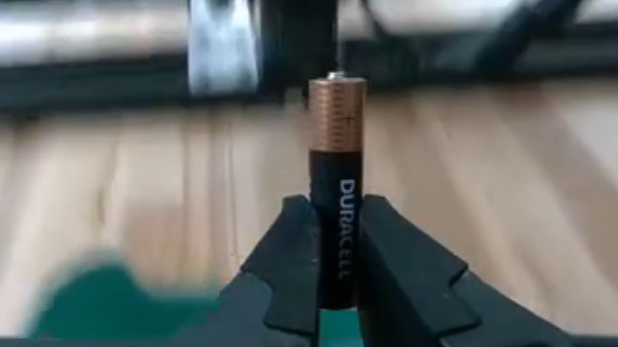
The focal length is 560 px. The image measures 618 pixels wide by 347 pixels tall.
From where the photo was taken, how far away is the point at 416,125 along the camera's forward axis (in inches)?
15.42

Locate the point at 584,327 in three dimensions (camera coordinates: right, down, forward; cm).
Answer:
(13.0, 7.2, 27.3)

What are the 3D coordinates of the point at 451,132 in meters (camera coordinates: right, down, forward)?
(0.097, -0.029, 0.385)

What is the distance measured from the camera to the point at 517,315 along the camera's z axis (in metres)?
0.065

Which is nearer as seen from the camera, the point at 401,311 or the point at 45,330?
the point at 401,311

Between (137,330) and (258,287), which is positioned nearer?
(258,287)

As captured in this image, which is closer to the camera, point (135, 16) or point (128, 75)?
point (128, 75)

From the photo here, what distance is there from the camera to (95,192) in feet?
1.109

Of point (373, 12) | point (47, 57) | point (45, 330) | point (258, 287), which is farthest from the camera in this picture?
point (373, 12)

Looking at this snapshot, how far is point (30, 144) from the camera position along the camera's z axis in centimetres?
37.2

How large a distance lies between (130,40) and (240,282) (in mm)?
436

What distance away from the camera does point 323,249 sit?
9.2cm

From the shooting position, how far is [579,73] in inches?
17.13

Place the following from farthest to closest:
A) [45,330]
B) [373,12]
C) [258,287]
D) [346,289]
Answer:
[373,12]
[45,330]
[346,289]
[258,287]

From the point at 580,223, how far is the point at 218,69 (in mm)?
258

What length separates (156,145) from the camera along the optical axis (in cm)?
37.1

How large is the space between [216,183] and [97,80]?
0.145 m

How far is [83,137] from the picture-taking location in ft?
1.238

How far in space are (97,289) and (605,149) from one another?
0.322 m

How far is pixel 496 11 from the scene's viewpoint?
49.7cm

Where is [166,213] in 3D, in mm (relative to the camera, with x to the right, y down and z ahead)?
(-83, 23, 326)

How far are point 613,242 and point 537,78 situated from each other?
0.164 metres

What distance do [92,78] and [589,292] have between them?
35.5cm
